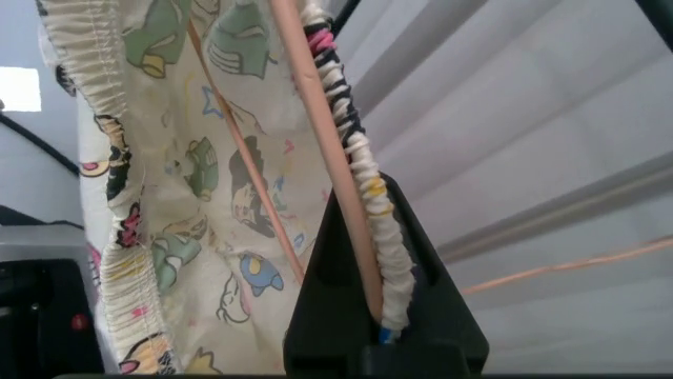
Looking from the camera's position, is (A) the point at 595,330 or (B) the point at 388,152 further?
(B) the point at 388,152

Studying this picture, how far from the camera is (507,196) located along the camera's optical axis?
855 millimetres

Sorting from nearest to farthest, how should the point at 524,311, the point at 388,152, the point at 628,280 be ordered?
the point at 628,280 < the point at 524,311 < the point at 388,152

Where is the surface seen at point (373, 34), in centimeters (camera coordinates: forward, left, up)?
(115.4, -14.7, 51.2)

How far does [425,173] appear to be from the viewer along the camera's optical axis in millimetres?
1056

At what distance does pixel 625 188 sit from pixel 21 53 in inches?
63.61

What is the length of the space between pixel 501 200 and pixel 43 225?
1.07 meters

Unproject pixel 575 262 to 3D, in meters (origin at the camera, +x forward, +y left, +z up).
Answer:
(0.744, -0.546, -0.173)

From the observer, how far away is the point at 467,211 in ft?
3.14

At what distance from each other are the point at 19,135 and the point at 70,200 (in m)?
0.24

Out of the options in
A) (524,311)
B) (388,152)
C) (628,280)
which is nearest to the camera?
(628,280)

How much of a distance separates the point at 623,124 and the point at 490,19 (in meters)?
0.38

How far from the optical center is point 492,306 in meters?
0.93

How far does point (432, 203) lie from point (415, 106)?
30.5 cm

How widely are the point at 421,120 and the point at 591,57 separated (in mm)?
457

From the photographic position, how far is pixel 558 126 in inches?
28.82

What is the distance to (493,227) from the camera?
0.90m

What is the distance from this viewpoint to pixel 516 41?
782mm

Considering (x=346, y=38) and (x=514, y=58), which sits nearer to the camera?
(x=514, y=58)

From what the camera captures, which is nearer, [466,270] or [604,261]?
[604,261]

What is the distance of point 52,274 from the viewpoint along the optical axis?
0.69m

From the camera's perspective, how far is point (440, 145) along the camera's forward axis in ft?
3.27

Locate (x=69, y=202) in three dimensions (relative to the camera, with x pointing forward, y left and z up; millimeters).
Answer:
(913, 703, -48)
